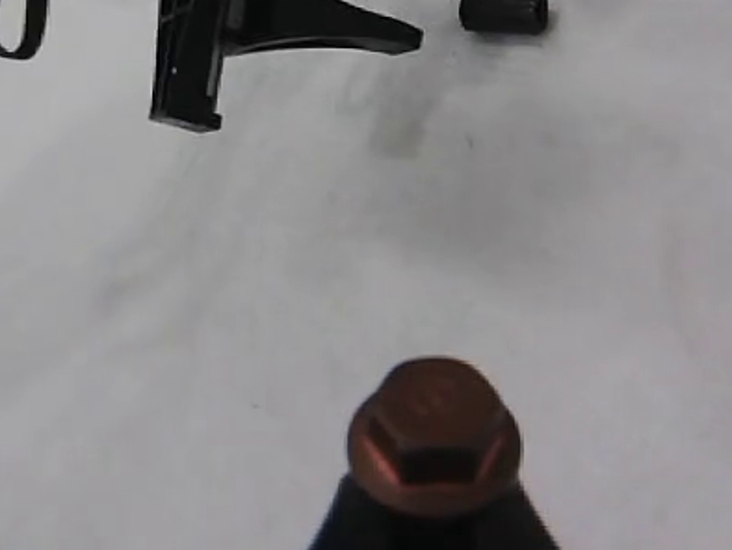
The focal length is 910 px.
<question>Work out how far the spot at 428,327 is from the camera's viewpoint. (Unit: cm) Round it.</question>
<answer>36</answer>
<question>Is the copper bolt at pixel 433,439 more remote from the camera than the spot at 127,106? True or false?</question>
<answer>False.</answer>
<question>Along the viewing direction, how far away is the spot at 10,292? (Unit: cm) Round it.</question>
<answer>46</answer>
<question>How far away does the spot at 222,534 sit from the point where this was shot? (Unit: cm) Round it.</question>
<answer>36</answer>
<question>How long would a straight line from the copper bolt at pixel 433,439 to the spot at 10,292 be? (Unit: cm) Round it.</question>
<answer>41</answer>
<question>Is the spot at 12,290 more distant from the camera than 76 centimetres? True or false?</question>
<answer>False.</answer>
